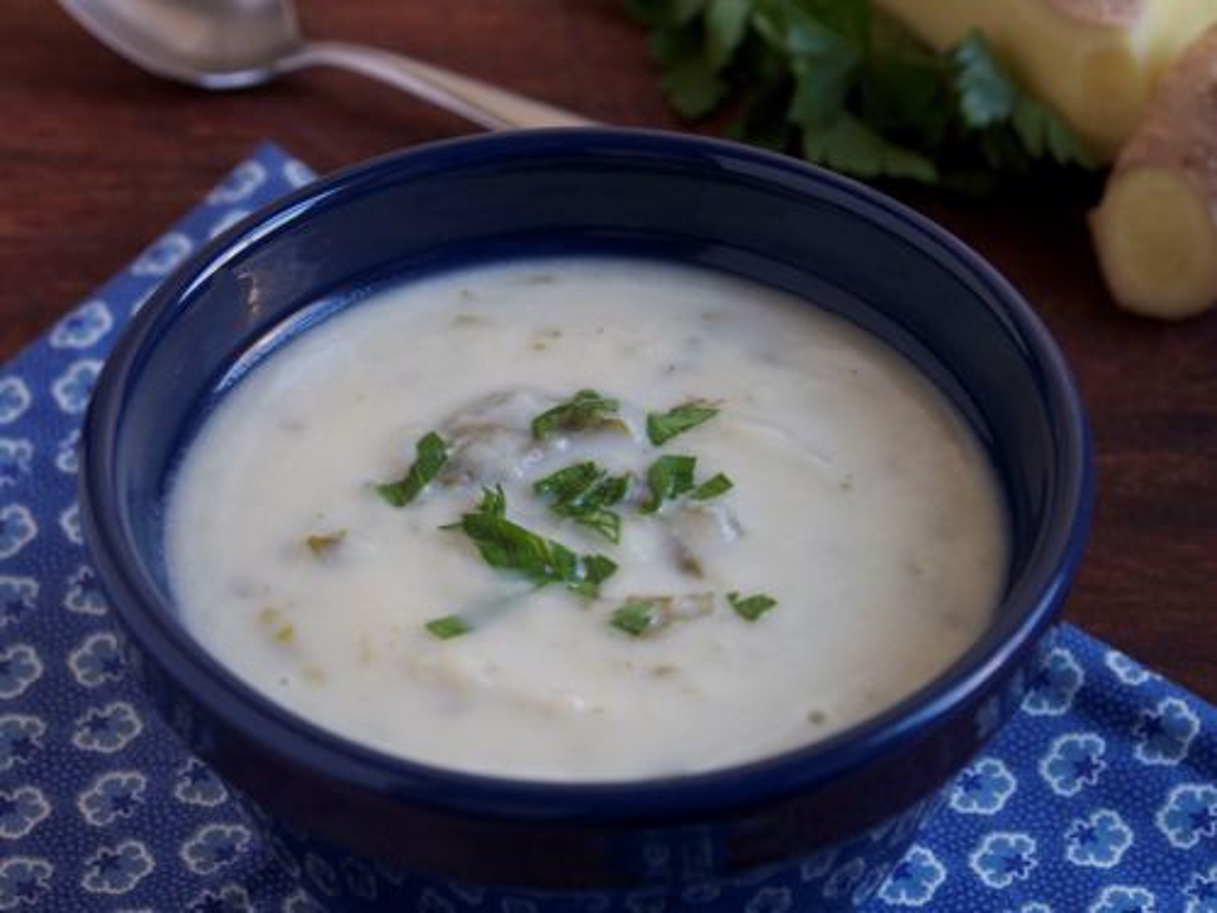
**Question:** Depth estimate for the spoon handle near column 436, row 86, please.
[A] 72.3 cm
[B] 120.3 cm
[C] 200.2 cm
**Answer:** [A]

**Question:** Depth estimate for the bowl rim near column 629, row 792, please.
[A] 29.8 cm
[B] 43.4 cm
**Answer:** [B]

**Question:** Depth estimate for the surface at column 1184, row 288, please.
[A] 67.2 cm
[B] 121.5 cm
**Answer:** [A]

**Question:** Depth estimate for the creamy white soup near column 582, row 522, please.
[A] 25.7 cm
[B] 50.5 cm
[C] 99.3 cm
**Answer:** [B]

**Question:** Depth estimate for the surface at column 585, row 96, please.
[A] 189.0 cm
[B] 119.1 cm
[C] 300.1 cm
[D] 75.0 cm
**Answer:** [D]

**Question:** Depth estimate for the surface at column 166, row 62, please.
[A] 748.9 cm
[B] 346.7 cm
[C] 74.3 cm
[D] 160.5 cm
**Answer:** [C]

